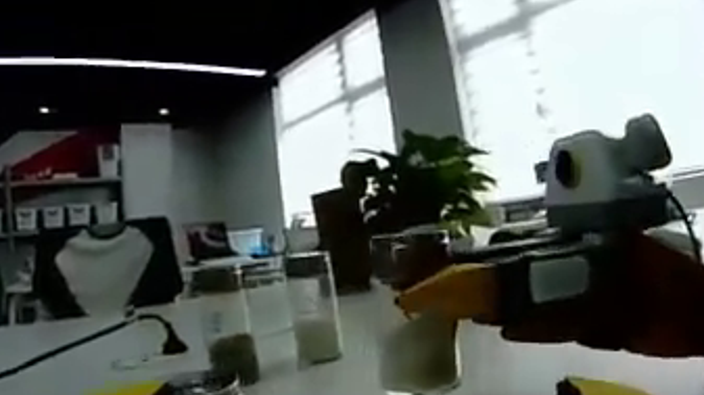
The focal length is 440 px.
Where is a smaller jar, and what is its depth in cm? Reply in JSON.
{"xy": [310, 289], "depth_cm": 45.6}
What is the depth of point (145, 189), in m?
4.773
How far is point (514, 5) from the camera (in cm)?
250.7
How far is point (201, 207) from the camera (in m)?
5.207
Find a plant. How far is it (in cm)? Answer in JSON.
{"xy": [431, 180], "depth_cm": 102.0}
